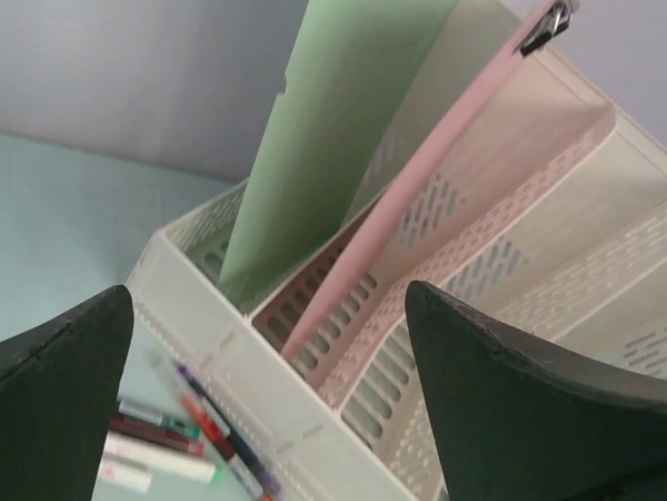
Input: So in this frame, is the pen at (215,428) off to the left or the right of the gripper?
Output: Left
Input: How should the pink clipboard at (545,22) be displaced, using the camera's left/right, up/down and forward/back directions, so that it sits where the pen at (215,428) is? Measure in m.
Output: Left 0.175m, down 0.241m and forward 0.103m
